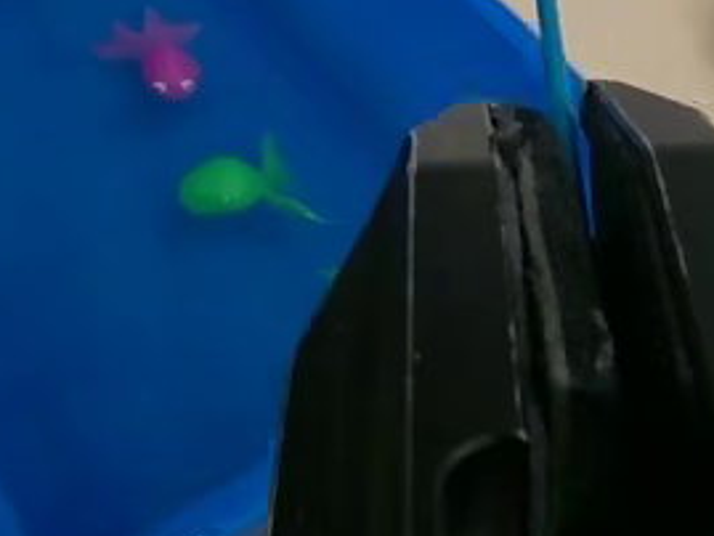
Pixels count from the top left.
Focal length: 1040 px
<question>Please tell me whether the spot at (261, 17) or the spot at (426, 208) is farther from the camera.
A: the spot at (261, 17)
B: the spot at (426, 208)</question>
<answer>A</answer>
<question>Tell me if the spot at (460, 232) is beyond 150 mm from the camera.
A: No
B: Yes</question>
<answer>A</answer>
<question>What's the depth to the spot at (447, 229)?
A: 137 mm
B: 16 mm
C: 33 mm
D: 67 mm</question>
<answer>D</answer>
